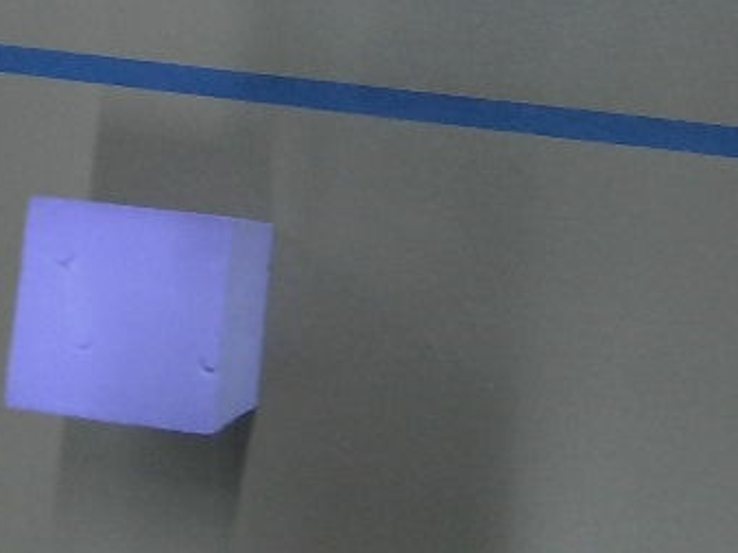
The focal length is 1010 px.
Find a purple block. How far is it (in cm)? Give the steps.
Pixel: (138, 318)
Edges: (128, 424), (151, 209)
Size in the image = sqrt((151 - 128)^2 + (424 - 209)^2) = 216 px
Actual size: about 6.0 cm
Depth = focal length * actual size / size in the image = 1010 * 6.0 / 216 = 28.1 cm
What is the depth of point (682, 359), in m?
0.322
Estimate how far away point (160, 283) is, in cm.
28.5
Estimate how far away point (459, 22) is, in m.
0.342
